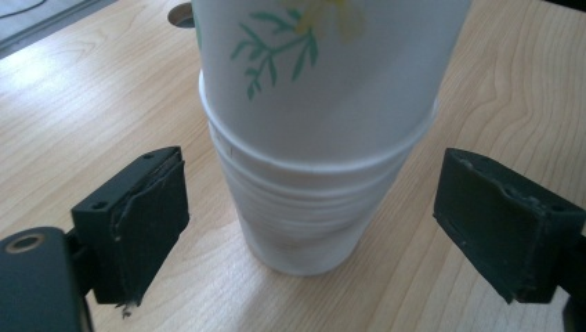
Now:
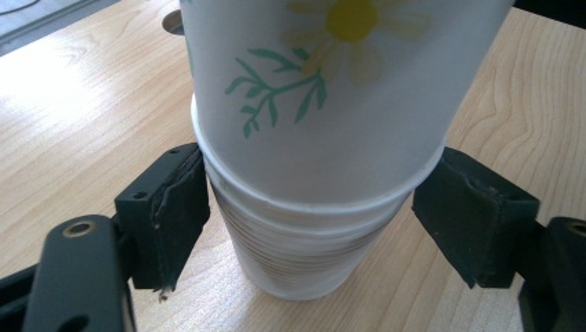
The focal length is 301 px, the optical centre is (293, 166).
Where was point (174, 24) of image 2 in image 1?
[180, 17]
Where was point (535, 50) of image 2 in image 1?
[537, 35]
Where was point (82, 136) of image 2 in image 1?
[94, 125]
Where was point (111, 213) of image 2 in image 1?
hidden
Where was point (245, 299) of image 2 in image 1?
[252, 275]
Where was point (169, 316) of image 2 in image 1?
[180, 290]
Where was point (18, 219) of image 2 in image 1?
[38, 203]
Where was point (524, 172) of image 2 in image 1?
[523, 153]
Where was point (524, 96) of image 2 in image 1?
[525, 80]
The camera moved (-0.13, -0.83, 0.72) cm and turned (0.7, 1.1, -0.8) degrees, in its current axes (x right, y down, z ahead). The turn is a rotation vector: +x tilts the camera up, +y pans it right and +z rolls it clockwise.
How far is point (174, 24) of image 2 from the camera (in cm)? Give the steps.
Match in image 1: (180, 17)
Lens distortion: small
With the camera's turn undone = (180, 17) rotated by (-0.7, -1.1, 0.8) degrees = (176, 19)
Shift in y = 19 - 24 = -5 px, too small to triangulate
Estimated depth ≈ 30.4 cm
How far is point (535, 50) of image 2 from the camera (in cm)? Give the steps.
Match in image 1: (537, 35)
Lens distortion: small
With the camera's turn undone = (537, 35) rotated by (-0.7, -1.1, 0.8) degrees = (528, 45)
Shift in x = 528 - 535 = -7 px, too small to triangulate
Estimated depth ≈ 29.4 cm
